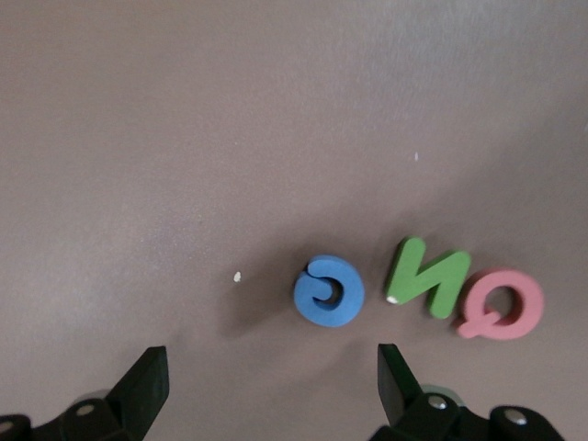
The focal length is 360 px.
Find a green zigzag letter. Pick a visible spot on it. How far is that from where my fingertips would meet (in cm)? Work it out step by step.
Where the fingertips would meet: pixel (272, 351), depth ≈ 16.4 cm
Green zigzag letter: pixel (442, 277), depth ≈ 15.6 cm
Ahead = object depth - fingertip depth = 15.6 - 16.4 = -0.8 cm
Right of the fingertips ≈ 7.5 cm
Down from the fingertips ≈ -3.5 cm
Distance = √(ahead² + right² + down²) = √((-0.8)² + 7.5² + (-3.5)²) = 8.3 cm
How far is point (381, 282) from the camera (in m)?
0.168
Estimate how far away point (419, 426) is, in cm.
9.3
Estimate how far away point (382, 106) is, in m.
0.155
